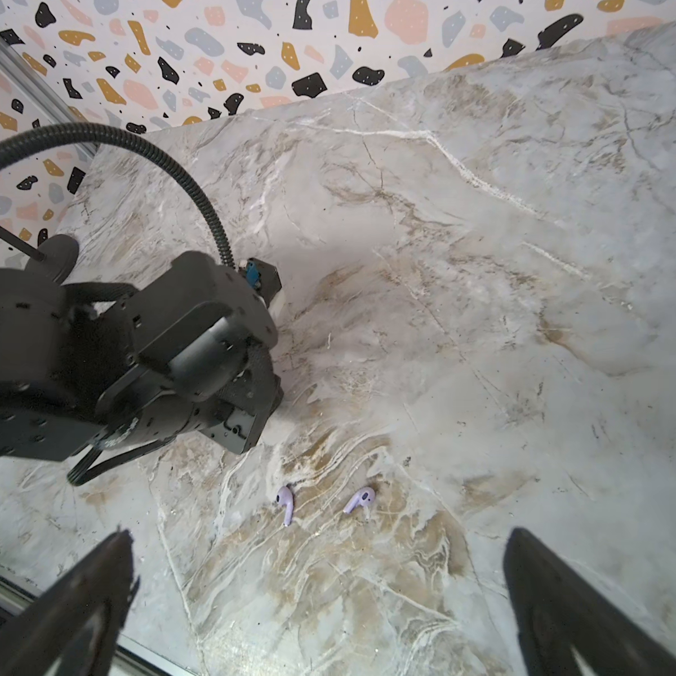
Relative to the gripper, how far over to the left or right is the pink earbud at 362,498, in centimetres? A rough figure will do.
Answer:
right: 4 cm
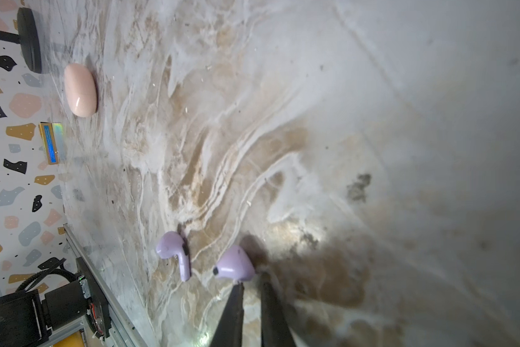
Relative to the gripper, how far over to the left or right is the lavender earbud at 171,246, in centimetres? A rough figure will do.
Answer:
left: 5 cm
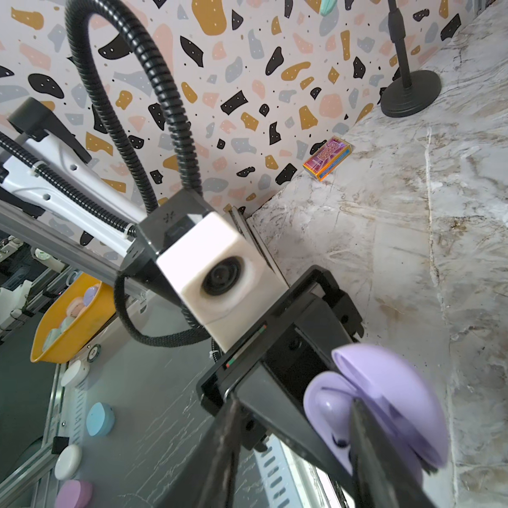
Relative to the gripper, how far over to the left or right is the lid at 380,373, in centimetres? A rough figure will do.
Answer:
right: 3 cm
